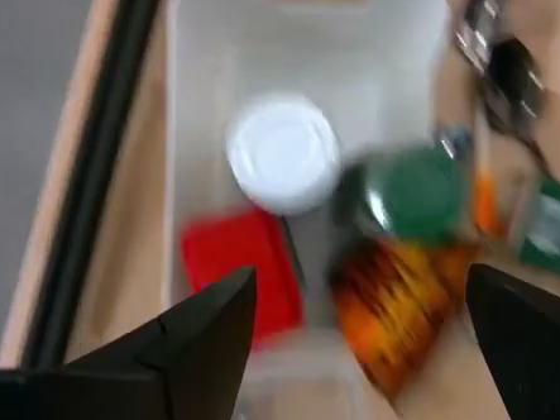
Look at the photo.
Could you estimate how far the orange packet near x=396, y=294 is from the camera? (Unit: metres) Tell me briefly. Its depth is about 0.221m.
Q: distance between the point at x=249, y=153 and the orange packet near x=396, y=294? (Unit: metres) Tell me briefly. 0.116m or so.
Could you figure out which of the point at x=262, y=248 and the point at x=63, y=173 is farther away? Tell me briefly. I'd go with the point at x=63, y=173.
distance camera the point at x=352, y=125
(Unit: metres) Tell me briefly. Somewhere near 0.278m.
